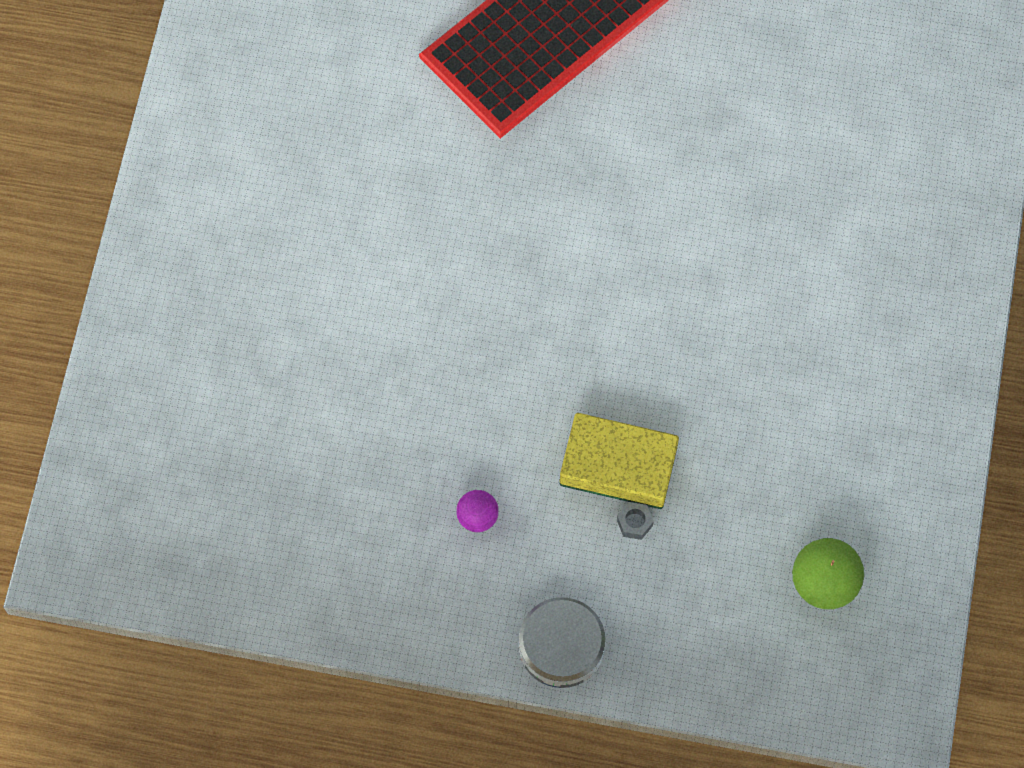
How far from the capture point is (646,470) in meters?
2.647

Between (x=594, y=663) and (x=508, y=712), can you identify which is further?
(x=508, y=712)

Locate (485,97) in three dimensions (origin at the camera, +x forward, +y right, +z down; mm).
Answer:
(2812, -28, -305)

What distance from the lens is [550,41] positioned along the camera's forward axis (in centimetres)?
283.5

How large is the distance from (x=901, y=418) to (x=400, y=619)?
0.553 m

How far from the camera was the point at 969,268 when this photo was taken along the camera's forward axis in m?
2.762

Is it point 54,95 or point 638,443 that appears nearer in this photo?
point 638,443

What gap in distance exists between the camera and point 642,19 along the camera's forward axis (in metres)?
2.854

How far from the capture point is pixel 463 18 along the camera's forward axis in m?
2.850

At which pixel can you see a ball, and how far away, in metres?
[477, 511], 2.625 metres

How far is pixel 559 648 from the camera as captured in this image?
2.583 m

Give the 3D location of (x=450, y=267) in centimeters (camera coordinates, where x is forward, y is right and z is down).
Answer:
(276.2, -6.4, -12.2)

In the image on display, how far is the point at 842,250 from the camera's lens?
2.769 metres

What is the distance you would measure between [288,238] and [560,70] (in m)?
0.343

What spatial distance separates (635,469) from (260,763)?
3.429 ft

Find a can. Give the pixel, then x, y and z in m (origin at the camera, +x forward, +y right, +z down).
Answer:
(561, 642), at (2.585, 0.048, 0.253)

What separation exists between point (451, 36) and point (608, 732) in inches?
42.83

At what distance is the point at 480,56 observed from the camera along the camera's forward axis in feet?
9.293

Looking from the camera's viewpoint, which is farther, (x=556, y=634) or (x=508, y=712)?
(x=508, y=712)
